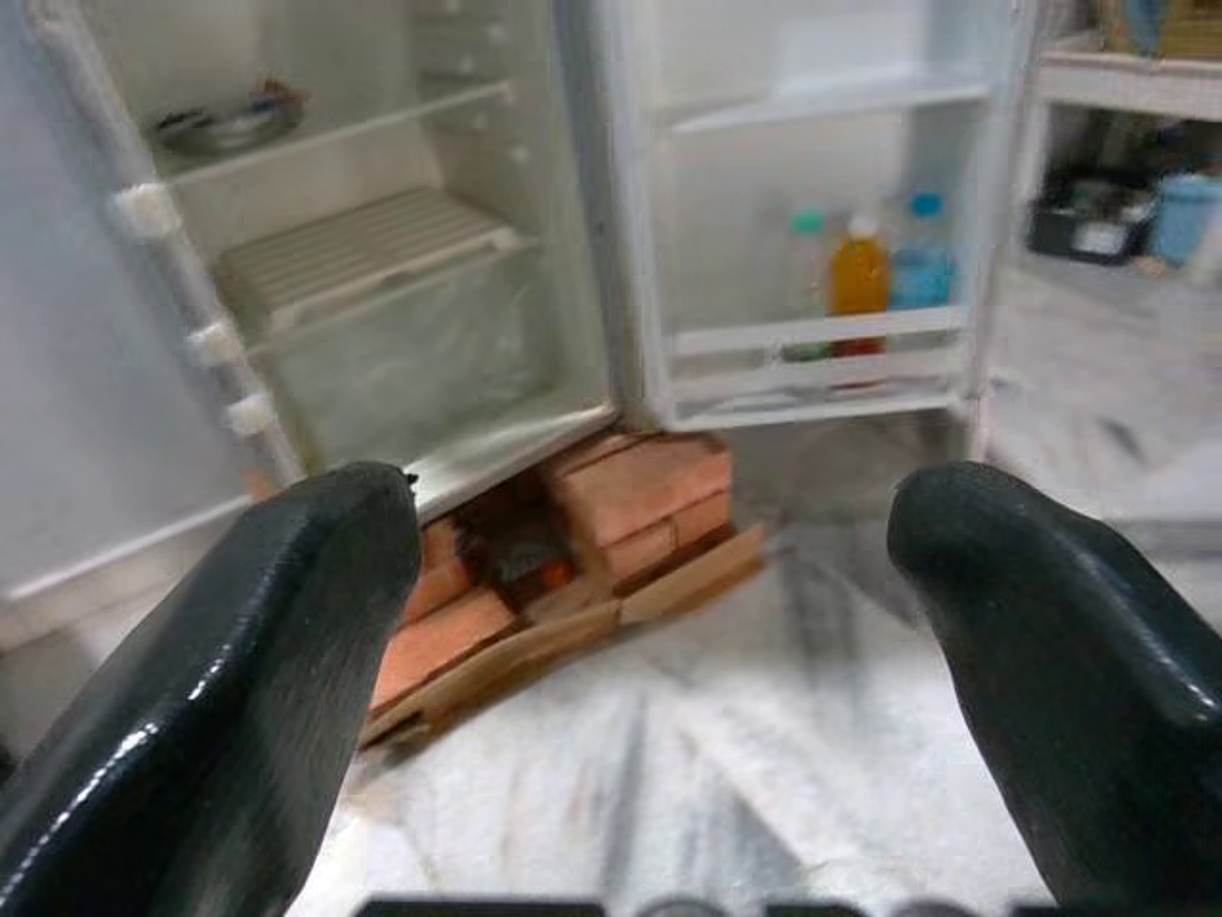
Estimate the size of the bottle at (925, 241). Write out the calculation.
Physical size ≈ 11.6 cm
Endpoints: (920, 307), (929, 194)
Apparent size = sqrt((929 - 920)^2 + (307 - 194)^2) = 113 px
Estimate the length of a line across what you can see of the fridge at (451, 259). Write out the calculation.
Physical size ≈ 78.6 cm
Endpoints: (155, 259), (995, 259)
Apparent size = 995 - 155 = 840 px
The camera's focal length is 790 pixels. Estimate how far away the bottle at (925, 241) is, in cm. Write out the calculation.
Distance from the camera = focal length * physical size / apparent size = 790 * 11.6 / 113 = 81.1 cm
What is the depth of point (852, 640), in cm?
98.0
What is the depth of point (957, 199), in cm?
80.4
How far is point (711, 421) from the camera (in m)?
0.90
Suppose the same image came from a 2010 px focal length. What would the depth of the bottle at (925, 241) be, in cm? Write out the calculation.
Distance from the camera = focal length * physical size / apparent size = 2010 * 11.6 / 113 = 206.3 cm
